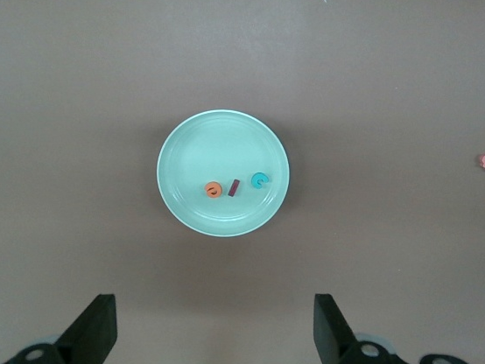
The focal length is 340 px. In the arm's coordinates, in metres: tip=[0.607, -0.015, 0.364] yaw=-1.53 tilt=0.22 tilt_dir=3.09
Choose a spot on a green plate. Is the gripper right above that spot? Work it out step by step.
Green plate: at (221, 147)
Spot straight below the gripper: (234, 140)
Offset right in the picture ≈ -0.020 m
Offset up in the picture ≈ -0.011 m
Picture right, in the arm's axes = (cos(yaw), sin(yaw)) = (cos(-1.53), sin(-1.53)) = (0.041, -0.999)
Picture up, in the arm's axes = (-sin(yaw), cos(yaw)) = (0.999, 0.041)
Move = offset right × picture right + offset up × picture up = -0.020 × (0.041, -0.999) + (-0.011) × (0.999, 0.041) = (-0.012, 0.020) m
New position = tip + move = (0.607, -0.015) + (-0.012, 0.020) = (0.595, 0.005) m
Distance to move = √((-0.012)² + 0.020²) = 0.023 m
Lined up (within 0.02 m)? 0.023 ≥ 0.02, so no
